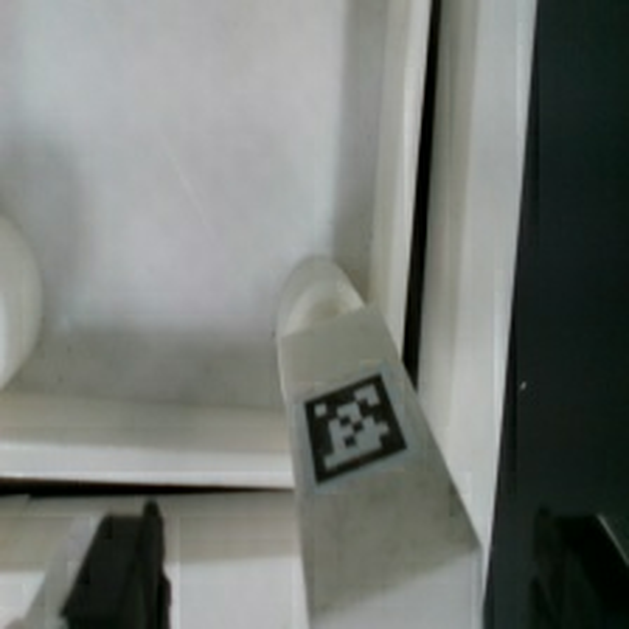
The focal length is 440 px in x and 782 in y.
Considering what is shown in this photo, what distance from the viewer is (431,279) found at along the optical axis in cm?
16.6

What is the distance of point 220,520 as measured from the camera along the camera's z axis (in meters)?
0.156

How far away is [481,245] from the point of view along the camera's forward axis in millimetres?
151

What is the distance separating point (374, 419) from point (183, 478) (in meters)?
0.070

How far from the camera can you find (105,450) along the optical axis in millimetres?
135

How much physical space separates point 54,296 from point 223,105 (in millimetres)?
69

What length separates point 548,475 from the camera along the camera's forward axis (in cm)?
20.3

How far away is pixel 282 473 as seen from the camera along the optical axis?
0.477 feet

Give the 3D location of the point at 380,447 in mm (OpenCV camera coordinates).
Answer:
(13, 16, 94)

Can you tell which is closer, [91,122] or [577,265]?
[91,122]

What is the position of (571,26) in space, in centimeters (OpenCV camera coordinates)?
(10.2, -6.4, 17.9)

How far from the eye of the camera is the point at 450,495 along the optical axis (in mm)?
82

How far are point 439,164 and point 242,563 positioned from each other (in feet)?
0.339

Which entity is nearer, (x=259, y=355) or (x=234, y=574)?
(x=234, y=574)

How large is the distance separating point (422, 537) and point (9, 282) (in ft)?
0.437

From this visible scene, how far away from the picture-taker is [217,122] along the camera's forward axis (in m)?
0.156

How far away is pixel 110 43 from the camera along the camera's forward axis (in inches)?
5.82

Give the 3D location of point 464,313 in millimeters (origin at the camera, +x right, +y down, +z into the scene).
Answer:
(50, 1, 153)

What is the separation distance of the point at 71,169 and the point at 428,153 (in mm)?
128

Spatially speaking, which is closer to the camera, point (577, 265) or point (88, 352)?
point (88, 352)

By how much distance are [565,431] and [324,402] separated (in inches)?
5.82
